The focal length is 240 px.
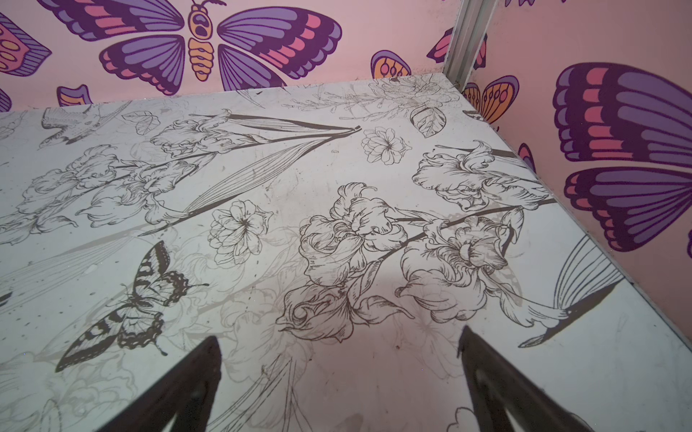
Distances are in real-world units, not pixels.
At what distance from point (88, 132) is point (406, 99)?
41.4 centimetres

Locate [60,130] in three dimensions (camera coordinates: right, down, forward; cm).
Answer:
(-35.4, -9.5, 30.8)

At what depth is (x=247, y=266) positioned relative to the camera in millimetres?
193

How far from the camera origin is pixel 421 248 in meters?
0.201

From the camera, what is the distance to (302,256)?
0.650 ft

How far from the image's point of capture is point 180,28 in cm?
33.4

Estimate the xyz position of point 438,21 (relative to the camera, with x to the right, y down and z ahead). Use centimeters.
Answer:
(15.4, -27.4, 37.8)

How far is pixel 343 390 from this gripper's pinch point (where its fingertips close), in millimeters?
71

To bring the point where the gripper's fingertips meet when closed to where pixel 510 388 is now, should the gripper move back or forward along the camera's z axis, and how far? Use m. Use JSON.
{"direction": "back", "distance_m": 0.026}

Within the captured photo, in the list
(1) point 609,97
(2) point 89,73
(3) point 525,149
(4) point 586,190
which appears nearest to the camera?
(1) point 609,97

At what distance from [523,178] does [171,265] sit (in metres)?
0.333

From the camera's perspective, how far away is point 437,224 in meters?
0.216

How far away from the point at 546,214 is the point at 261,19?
0.409 m

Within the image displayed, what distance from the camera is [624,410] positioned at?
138 millimetres

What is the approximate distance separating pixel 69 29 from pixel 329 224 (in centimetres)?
42.5

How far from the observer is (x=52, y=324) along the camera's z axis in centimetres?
16.8

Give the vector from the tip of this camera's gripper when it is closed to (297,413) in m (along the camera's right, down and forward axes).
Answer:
(-0.023, 0.058, 0.044)

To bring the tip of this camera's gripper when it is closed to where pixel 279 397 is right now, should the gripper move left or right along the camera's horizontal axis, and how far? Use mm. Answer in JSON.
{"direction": "left", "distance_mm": 34}

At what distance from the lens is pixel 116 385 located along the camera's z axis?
14.7cm

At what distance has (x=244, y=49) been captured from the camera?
0.363m

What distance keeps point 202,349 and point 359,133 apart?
26.1 cm

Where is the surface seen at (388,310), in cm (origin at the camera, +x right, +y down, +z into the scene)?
(3.4, 6.6, 17.2)

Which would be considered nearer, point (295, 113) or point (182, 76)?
point (295, 113)

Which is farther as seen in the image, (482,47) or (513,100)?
(482,47)

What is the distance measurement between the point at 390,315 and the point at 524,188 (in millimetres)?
186

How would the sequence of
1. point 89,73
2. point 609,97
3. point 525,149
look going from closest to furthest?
point 609,97
point 525,149
point 89,73

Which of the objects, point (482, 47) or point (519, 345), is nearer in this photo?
point (519, 345)
